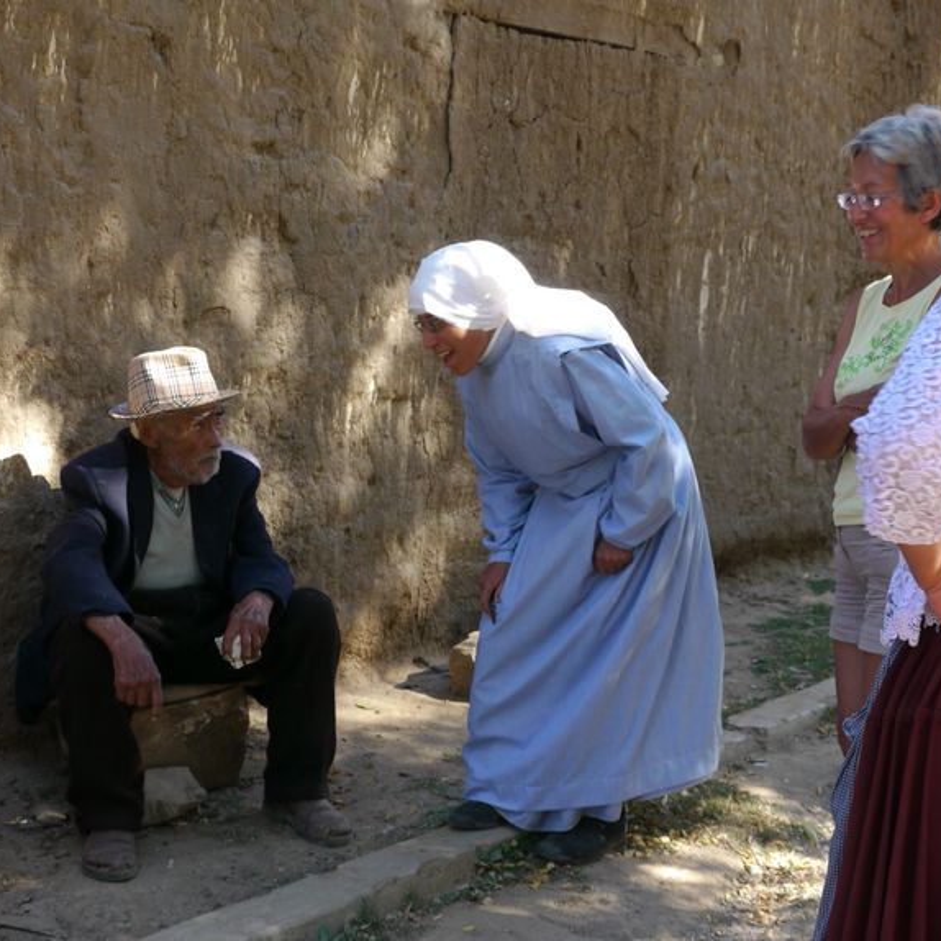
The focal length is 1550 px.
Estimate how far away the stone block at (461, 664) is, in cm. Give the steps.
Opposite edges: (470, 632), (462, 698)
Real size ≈ 22.8 cm
Apparent size = √((470 - 462)² + (698 - 632)²) = 66 px
Depth = focal length × real size / apparent size = 1550 × 22.8 / 66 = 535.5 cm
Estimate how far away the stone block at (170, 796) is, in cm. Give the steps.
Opposite edges: (143, 796), (206, 796)
Real size ≈ 16.2 cm
Apparent size = 206 - 143 = 63 px
Depth = focal length × real size / apparent size = 1550 × 16.2 / 63 = 398.6 cm
